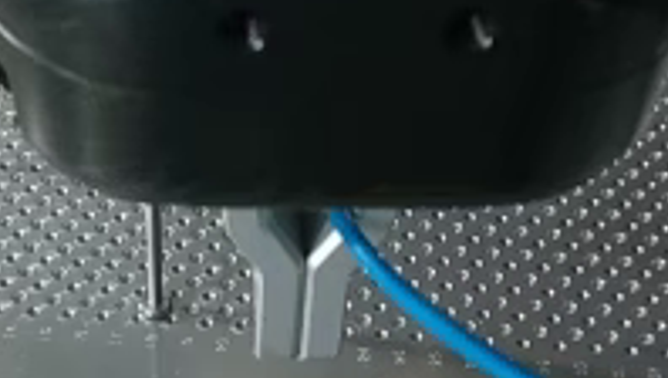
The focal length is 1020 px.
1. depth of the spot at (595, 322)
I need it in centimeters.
61.3 cm
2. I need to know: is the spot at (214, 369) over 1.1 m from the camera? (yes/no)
no
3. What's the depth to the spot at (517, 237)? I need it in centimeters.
65.8 cm
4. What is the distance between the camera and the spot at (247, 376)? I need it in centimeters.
55.5 cm
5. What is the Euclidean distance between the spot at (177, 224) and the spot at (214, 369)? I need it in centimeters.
11.5 cm
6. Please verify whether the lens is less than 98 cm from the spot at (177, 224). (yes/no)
yes
